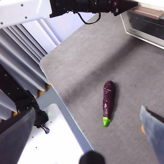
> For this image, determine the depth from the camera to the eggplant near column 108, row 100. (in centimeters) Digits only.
52.6
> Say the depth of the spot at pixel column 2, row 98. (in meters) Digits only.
1.717
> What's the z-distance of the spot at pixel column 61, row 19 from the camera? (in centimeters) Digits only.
146.1
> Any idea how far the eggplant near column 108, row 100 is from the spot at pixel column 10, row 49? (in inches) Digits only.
49.1
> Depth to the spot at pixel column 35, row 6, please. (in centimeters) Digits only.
37.2
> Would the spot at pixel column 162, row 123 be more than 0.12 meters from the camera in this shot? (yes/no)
no
